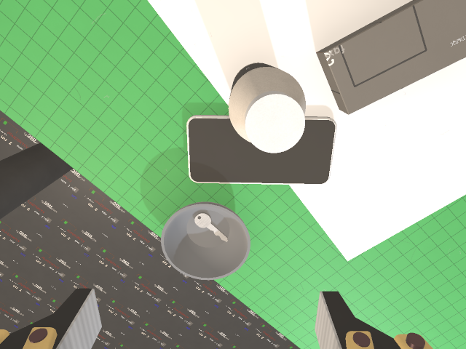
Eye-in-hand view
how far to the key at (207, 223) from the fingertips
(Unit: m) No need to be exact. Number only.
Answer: 0.24
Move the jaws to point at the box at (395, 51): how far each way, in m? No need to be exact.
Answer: 0.14 right / 0.08 up
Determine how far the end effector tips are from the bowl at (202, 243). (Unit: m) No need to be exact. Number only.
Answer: 0.26
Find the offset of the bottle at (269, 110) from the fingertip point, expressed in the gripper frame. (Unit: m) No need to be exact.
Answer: 0.03 right / 0.06 up / 0.07 forward
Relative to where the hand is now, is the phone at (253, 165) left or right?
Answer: right
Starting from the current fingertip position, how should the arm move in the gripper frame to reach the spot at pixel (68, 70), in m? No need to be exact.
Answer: 0.15 left / 0.07 up / 0.23 forward
